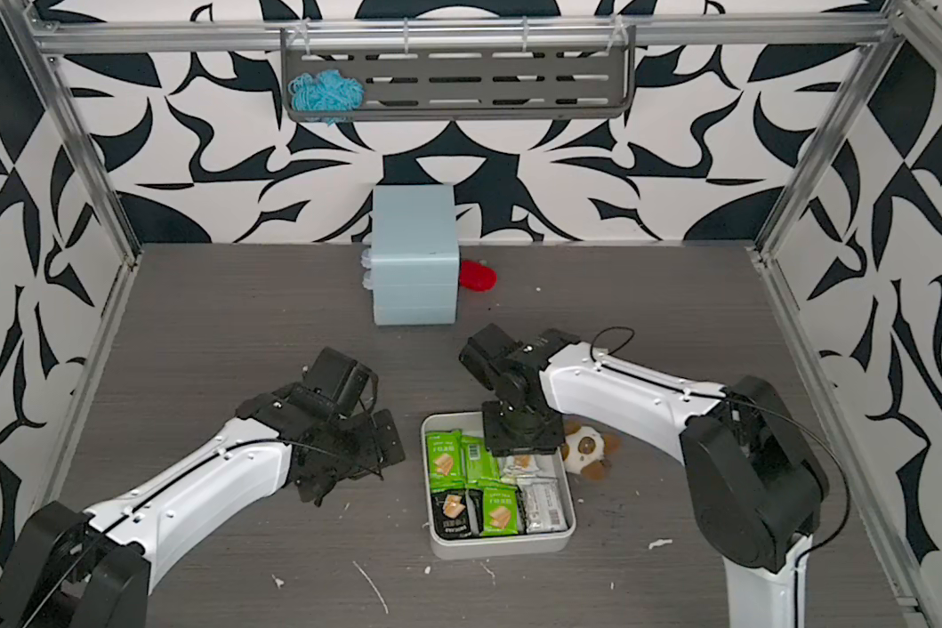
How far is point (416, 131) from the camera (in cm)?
109.1
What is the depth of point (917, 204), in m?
0.907
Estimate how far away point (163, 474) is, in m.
0.519
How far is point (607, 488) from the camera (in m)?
0.929
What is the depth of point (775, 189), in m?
1.170
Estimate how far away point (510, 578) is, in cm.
85.9
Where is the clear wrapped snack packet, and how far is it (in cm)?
(542, 498), 89.0 cm
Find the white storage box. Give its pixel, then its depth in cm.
(433, 422), 95.1 cm
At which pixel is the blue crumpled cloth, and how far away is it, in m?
(328, 90), 0.921 m
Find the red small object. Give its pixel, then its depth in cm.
(480, 278), 117.0 cm
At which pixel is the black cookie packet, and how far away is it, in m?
(458, 515), 0.876 m
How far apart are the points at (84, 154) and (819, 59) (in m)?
1.141
